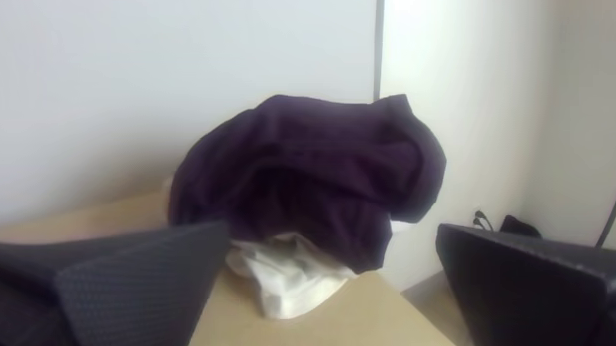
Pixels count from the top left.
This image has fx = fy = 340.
Input: Nearer to camera: the spot at pixel (424, 272), or the spot at pixel (483, 239)?
Output: The spot at pixel (483, 239) is closest.
Input: How far apart are the spot at pixel (553, 201) and the spot at pixel (452, 153) in real space, point to point, in centimetres?
Output: I'd say 80.3 cm.
Input: The spot at pixel (553, 201) vs the spot at pixel (141, 252), which is nearer the lens?
Output: The spot at pixel (141, 252), it seems.
Input: how far apart the spot at pixel (472, 78) and the spot at pixel (440, 218)
(Unit: centimetres)
Output: That's roughly 51.3 cm.
